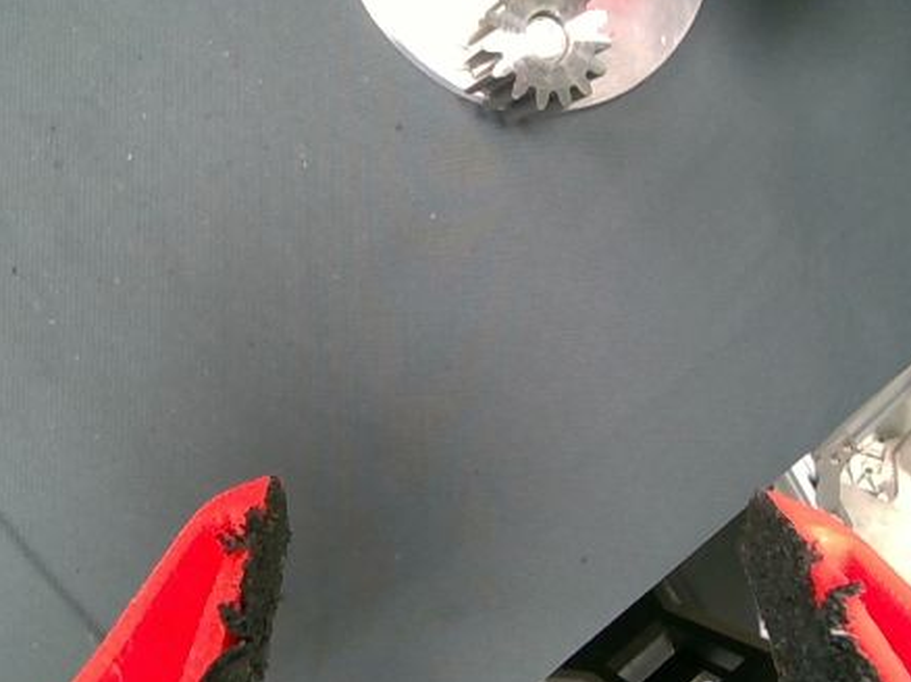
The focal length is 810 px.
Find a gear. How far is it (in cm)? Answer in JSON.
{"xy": [541, 40], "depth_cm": 24.7}
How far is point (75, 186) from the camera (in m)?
0.231
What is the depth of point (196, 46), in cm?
23.9
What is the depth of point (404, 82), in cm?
26.0
